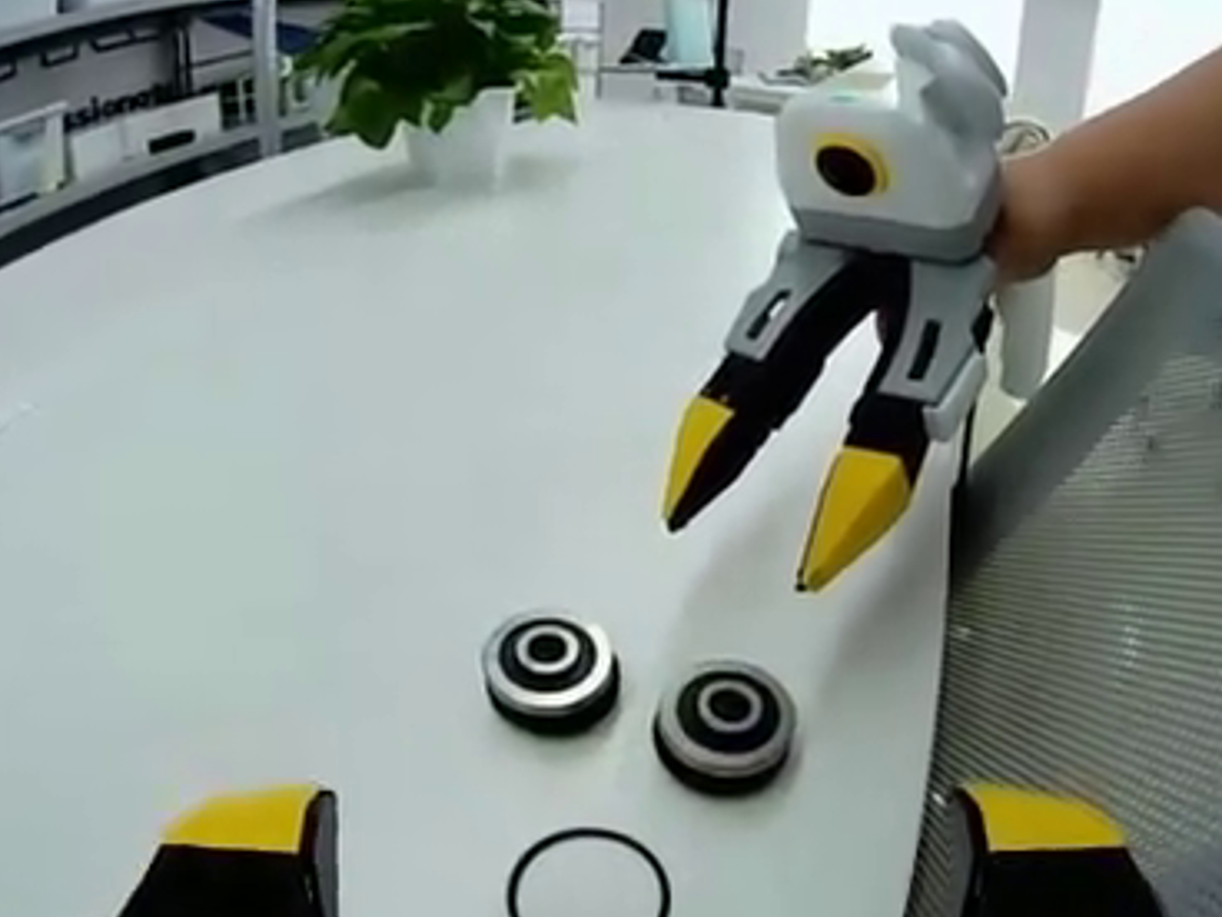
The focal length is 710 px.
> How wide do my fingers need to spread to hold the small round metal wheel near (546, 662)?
approximately 4.3 cm
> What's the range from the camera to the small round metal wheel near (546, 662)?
approximately 21.5 cm
